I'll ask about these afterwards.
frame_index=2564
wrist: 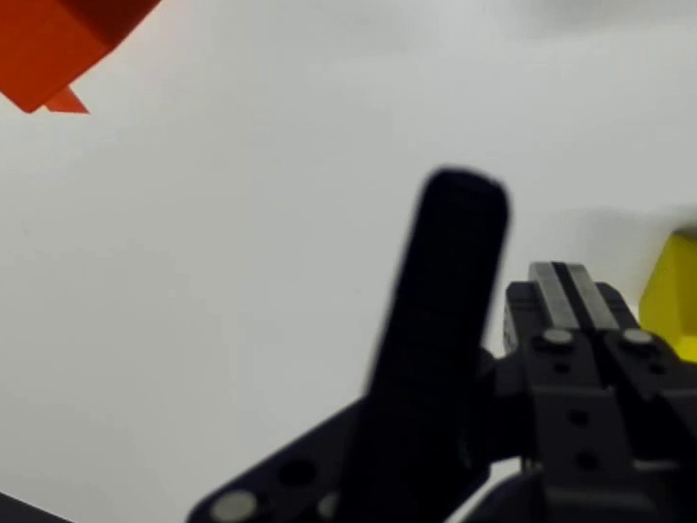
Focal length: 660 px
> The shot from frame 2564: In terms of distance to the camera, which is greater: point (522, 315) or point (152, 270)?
point (152, 270)
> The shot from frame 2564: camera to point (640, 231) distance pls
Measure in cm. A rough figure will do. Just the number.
26
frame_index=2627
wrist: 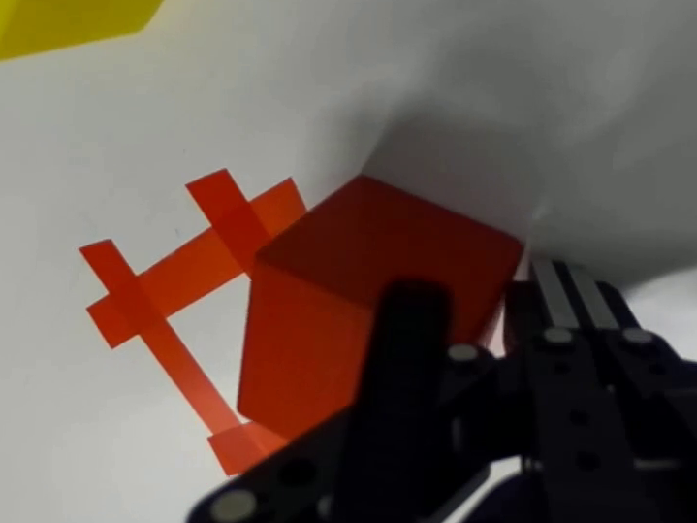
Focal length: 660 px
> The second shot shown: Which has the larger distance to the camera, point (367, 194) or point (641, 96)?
point (367, 194)
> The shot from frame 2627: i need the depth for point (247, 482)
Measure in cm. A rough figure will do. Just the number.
10
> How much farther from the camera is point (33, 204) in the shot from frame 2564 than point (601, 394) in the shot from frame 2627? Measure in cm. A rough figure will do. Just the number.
25
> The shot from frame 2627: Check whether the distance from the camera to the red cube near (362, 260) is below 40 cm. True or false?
true
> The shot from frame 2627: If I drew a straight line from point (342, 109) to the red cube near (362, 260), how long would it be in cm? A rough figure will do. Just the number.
5
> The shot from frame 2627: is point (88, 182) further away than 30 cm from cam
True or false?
false
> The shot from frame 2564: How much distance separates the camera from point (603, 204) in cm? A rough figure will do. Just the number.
25
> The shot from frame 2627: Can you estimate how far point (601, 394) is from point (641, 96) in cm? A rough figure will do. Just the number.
7
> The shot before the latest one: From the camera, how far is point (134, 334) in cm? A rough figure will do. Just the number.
43
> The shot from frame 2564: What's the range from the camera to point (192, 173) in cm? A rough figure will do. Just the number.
30
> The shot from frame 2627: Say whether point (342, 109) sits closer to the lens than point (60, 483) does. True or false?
true
